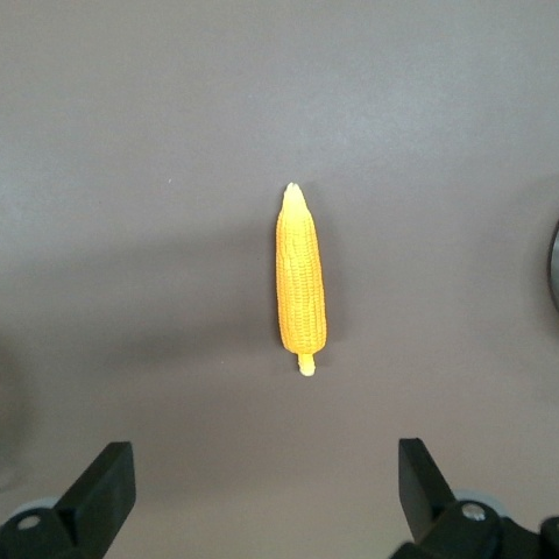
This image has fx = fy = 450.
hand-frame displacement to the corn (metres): right by 0.018; up by 0.004; forward by 0.314
